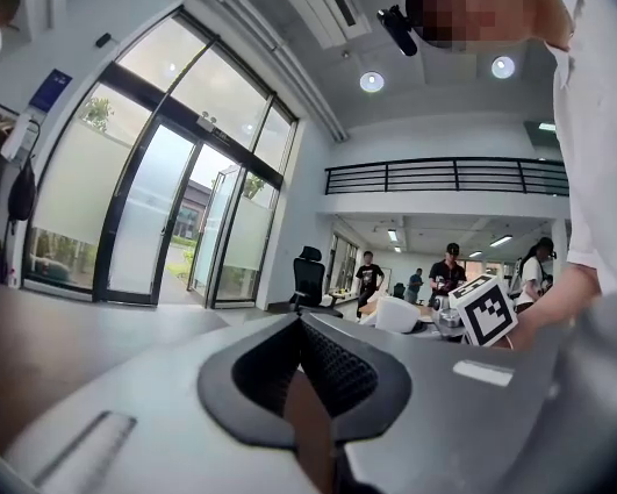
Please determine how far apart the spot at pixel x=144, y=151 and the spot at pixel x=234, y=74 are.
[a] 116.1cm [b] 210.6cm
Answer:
b
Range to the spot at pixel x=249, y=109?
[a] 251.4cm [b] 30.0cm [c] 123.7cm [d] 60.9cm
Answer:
a
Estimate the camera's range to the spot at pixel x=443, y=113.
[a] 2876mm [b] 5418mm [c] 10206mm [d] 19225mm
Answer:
a
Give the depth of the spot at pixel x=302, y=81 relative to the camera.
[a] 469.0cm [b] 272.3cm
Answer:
b
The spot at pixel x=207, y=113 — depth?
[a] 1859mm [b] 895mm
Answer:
a
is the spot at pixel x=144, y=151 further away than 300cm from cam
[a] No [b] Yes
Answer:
a
